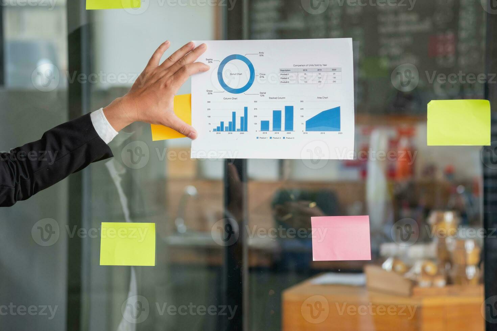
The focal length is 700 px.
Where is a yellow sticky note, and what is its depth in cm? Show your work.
Location: (458, 122)
Opposite edges: (427, 123), (489, 121)
Span in pixels = √((489 − 427)² + (123 − 121)²) = 62 px
Actual span ≈ 10.8 cm
Depth = focal length × actual span ÷ span in pixels = 700 × 10.8 ÷ 62 = 121.9 cm
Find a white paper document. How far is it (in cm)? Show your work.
Location: (275, 99)
Opposite edges: (193, 105), (352, 95)
Span in pixels = √((352 − 193)² + (105 − 95)²) = 159 px
Actual span ≈ 28.2 cm
Depth = focal length × actual span ÷ span in pixels = 700 × 28.2 ÷ 159 = 124.2 cm
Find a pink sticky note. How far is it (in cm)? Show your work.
Location: (340, 238)
Opposite edges: (312, 237), (369, 238)
Span in pixels = √((369 − 312)² + (238 − 237)²) = 57 px
Actual span ≈ 10.1 cm
Depth = focal length × actual span ÷ span in pixels = 700 × 10.1 ÷ 57 = 124.0 cm
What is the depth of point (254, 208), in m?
1.29
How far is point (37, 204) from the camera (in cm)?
136.6
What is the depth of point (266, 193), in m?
1.30
